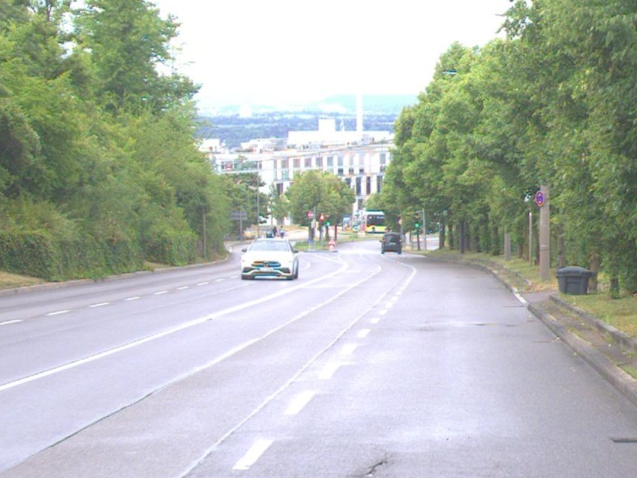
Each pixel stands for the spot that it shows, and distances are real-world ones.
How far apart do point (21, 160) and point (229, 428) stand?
183 feet

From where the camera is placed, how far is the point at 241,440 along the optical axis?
1924cm

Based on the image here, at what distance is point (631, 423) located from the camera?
2163 centimetres

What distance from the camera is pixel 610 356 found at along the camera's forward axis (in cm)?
3297

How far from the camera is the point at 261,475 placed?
16.6 metres

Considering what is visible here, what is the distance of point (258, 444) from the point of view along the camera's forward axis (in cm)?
1928

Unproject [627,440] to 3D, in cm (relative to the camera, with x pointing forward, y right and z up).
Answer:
(1947, 240, -155)

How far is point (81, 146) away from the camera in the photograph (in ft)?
262

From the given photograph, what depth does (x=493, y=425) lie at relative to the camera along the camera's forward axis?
21020mm

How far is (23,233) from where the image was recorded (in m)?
73.6

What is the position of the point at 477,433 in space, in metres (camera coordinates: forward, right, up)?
(20.12, 1.27, -1.54)

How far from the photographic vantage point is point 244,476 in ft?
54.6

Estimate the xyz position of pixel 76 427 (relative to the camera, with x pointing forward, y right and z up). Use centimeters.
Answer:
(2080, -198, -154)
